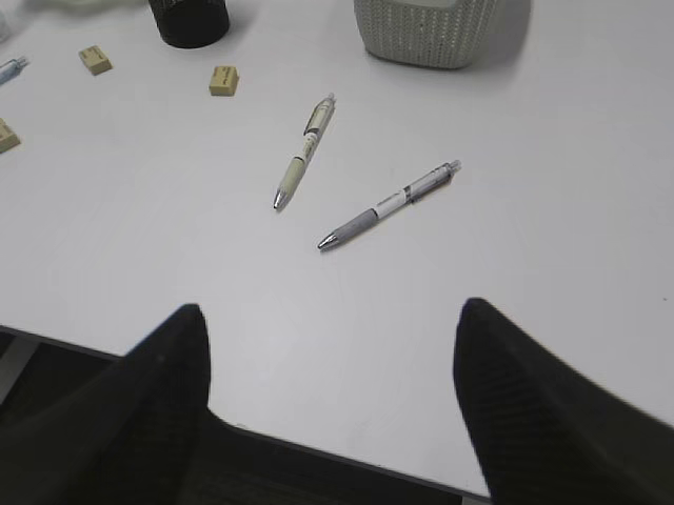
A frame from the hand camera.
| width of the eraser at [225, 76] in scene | 3cm |
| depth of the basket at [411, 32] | 48cm |
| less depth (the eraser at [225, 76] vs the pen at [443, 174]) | The pen |
